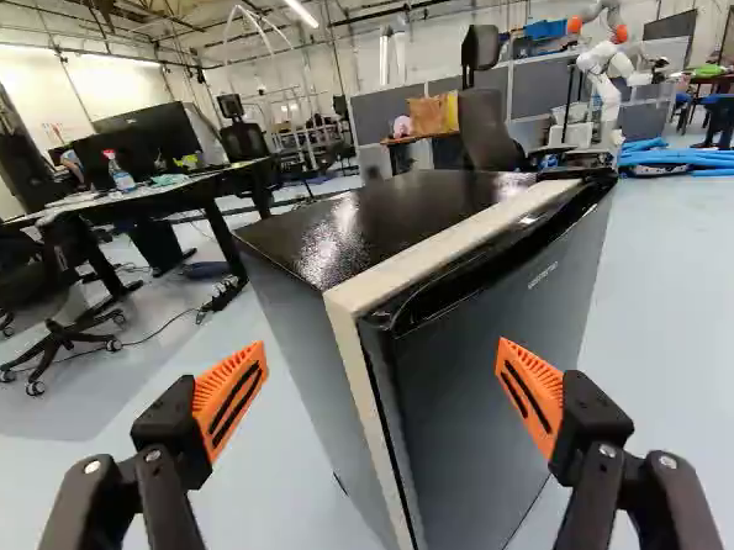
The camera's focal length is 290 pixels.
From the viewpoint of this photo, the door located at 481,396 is 0.33 m away.
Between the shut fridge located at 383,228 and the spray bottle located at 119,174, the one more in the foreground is the shut fridge.
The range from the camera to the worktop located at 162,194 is 1.37 m.
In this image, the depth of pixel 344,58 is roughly 6.90 m.
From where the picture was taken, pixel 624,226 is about 1.97 m away.
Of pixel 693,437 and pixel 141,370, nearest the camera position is pixel 693,437.
